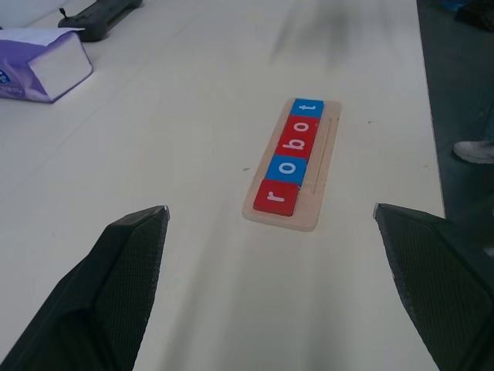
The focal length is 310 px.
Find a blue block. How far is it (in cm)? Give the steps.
Pixel: (287, 169)
Edges: (270, 165), (304, 173)
Span in the image = √((304 - 270)² + (173 - 165)²) = 35 px
Physical span ≈ 3.0 cm
Distance from the camera = focal length × physical span / span in the image = 310 × 3.0 / 35 = 26.6 cm
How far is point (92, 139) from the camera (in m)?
0.330
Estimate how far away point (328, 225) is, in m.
0.226
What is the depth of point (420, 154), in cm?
26.2
